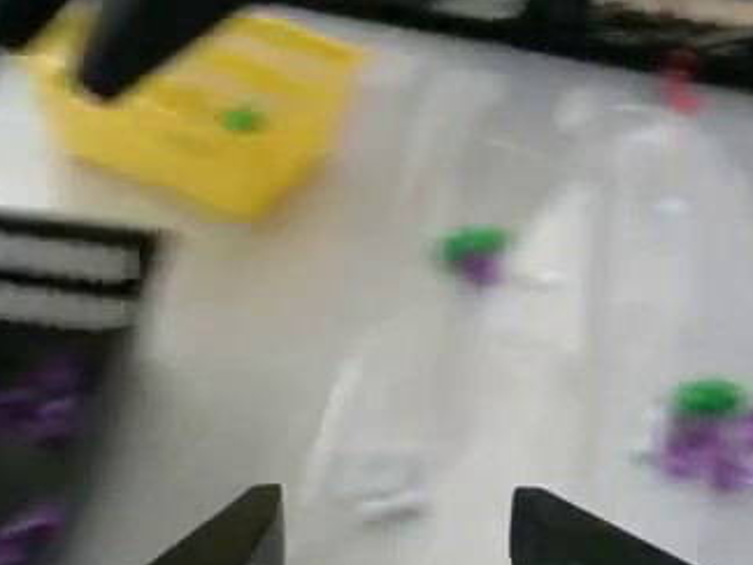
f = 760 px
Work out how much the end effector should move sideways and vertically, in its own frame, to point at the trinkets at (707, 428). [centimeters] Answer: You'd move 14.4 cm to the right and 6.6 cm down.
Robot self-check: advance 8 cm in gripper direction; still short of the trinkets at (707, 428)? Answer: yes
